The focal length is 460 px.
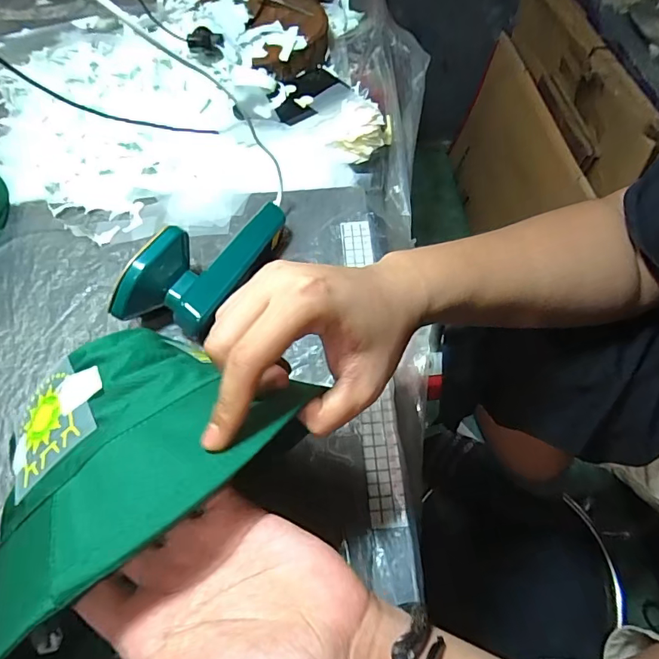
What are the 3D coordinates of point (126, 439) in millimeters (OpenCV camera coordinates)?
(-101, 55, 238)

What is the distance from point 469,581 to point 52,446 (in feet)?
2.144

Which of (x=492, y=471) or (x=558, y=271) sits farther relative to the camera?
(x=492, y=471)

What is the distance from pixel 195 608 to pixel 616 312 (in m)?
0.337

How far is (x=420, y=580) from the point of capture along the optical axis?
1.081ft

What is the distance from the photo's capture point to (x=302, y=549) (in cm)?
22.8

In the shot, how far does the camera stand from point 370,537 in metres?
0.346

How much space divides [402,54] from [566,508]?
2.417 ft

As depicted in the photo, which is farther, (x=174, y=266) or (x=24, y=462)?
(x=174, y=266)

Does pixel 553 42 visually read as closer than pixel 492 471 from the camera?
No

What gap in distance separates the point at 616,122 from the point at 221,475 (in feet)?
4.002

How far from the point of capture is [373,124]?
1.832 ft

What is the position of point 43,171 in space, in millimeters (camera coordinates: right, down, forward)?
(-353, -197, 575)

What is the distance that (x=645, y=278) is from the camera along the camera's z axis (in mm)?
334

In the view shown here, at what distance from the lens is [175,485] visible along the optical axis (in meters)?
0.217

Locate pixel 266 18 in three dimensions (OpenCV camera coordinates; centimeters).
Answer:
(-9.6, -48.1, 69.6)

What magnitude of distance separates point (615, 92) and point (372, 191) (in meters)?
0.840

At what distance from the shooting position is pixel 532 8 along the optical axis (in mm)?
1320

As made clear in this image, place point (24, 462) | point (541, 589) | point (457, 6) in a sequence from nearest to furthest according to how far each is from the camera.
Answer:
point (24, 462), point (541, 589), point (457, 6)

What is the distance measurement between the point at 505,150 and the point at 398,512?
1524 millimetres

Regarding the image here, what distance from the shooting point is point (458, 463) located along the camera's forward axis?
2.536 feet

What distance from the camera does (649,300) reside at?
13.51 inches

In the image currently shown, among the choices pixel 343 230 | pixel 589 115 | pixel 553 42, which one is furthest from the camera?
pixel 553 42
